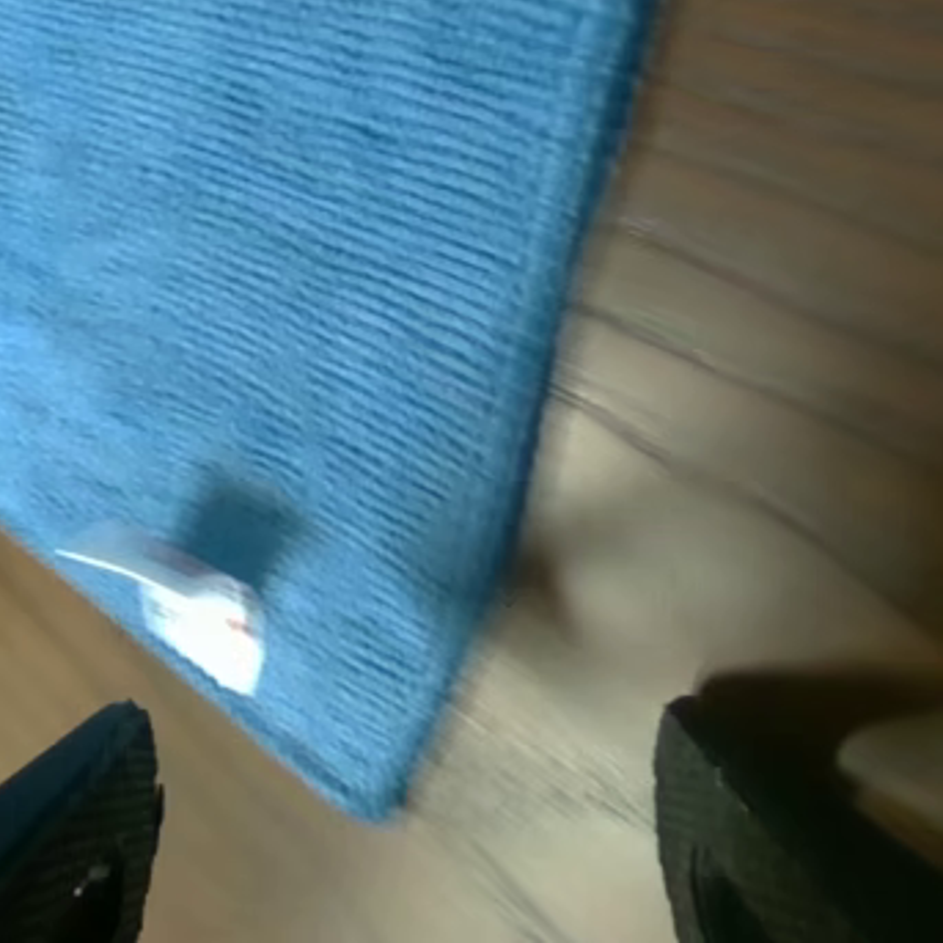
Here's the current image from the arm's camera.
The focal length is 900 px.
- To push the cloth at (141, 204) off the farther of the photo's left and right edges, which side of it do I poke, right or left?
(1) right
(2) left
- (2)
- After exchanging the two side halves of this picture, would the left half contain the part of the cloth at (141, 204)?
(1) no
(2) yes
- (1)
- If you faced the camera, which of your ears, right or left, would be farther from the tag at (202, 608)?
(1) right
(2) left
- (2)
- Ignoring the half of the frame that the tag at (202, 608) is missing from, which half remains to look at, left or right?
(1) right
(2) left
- (2)
